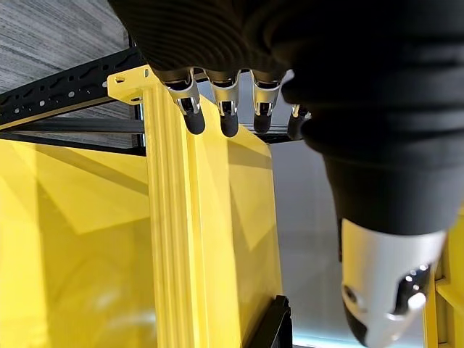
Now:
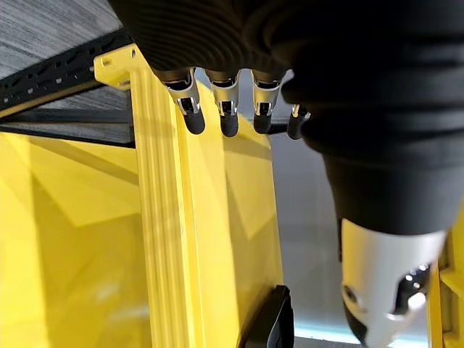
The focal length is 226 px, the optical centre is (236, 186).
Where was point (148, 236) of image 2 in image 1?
[157, 250]
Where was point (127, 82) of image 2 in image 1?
[139, 98]
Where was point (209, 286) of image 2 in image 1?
[215, 299]
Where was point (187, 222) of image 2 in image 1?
[195, 237]
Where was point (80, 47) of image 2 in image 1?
[93, 63]
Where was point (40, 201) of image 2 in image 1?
[44, 208]
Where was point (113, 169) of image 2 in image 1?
[116, 175]
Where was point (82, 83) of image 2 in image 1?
[94, 98]
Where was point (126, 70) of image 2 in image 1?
[139, 88]
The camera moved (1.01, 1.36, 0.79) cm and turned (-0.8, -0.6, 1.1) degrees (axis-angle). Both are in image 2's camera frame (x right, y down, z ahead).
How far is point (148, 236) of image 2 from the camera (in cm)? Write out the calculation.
Same point in image 1: (157, 250)
Lens distortion: small
Corrected for the turn = (157, 250) rotated by (0.8, 0.6, -1.1) degrees = (161, 248)
Shift in x = 161 − 148 = 13 px
Pixels from centre = 161 − 236 = -75 px
Depth = (focal length × move right − pixels from centre × move ahead) ÷ shift = (226 × 1.01 − (-75) × 0.79) ÷ 13 = (228.26 − (-59.25)) ÷ 13 = 287.51 ÷ 13 = 22.1 cm
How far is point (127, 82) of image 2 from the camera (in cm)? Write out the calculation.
Same point in image 1: (139, 98)
Lens distortion: small
Corrected for the turn = (139, 98) rotated by (0.8, 0.6, -1.1) degrees = (140, 97)
Shift in y = 97 − 82 = 15 px
Pixels from centre = 97 − 186 = -89 px
Depth = (focal length × move down − pixels from centre × move ahead) ÷ shift = (226 × 1.36 − (-89) × 0.79) ÷ 15 = (307.36 − (-70.31)) ÷ 15 = 377.67 ÷ 15 = 25.2 cm
